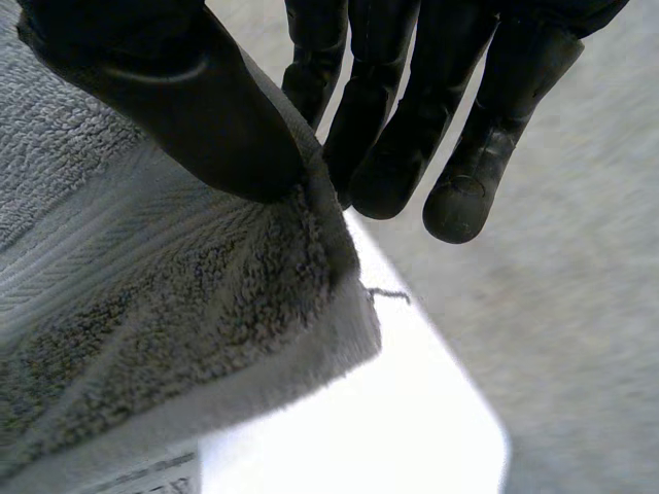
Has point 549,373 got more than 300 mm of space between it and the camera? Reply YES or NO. YES
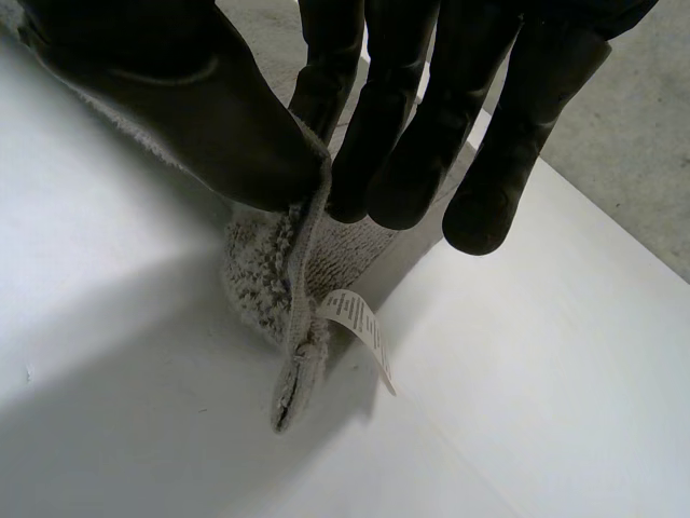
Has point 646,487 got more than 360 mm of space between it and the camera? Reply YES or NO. NO
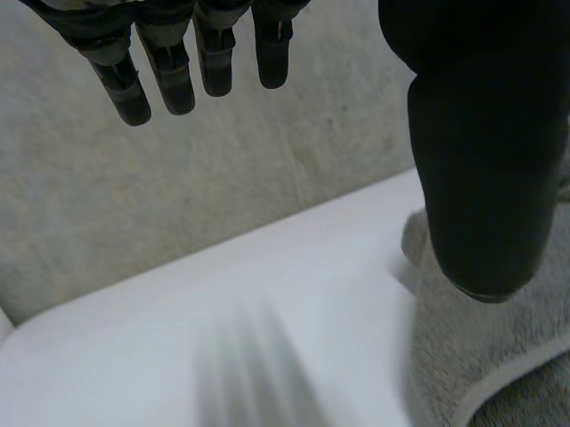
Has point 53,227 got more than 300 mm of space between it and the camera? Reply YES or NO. YES
